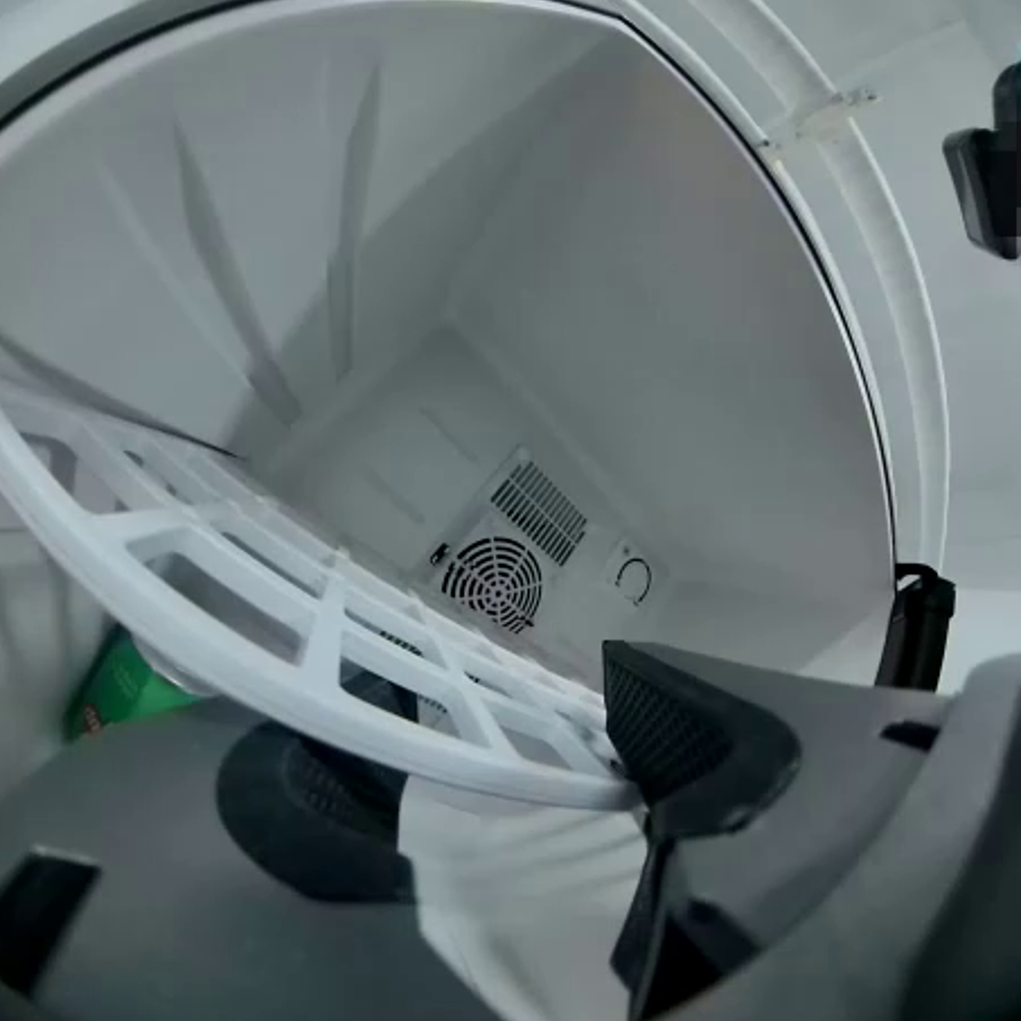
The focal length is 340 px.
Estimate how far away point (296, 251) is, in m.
0.07
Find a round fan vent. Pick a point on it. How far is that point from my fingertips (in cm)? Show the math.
Where the fingertips would meet: pixel (527, 626), depth ~ 11.0 cm
Round fan vent: pixel (494, 578), depth ~ 23.5 cm
Ahead = object depth - fingertip depth = 23.5 - 11.0 = 12.5 cm
Right of the fingertips ~ -1.5 cm
Down from the fingertips ~ 2.3 cm
Straight-line distance = sqrt(ahead**2 + right**2 + down**2) = sqrt(12.5**2 + (-1.5)**2 + 2.3**2) = 12.8 cm
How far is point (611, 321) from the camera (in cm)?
16.7
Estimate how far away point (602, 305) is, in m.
0.16
